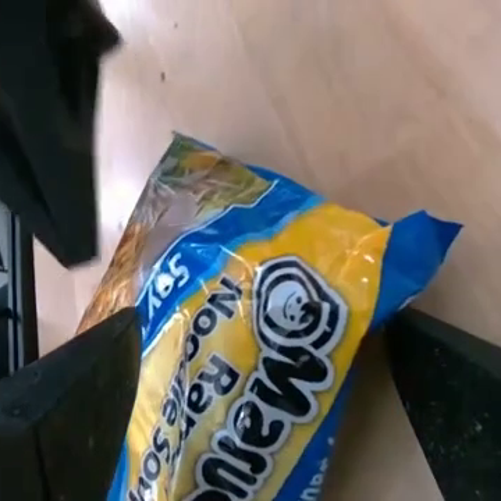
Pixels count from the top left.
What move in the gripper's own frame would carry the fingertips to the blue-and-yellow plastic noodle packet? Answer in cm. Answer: left by 0.2 cm, up by 1.7 cm, back by 0.6 cm
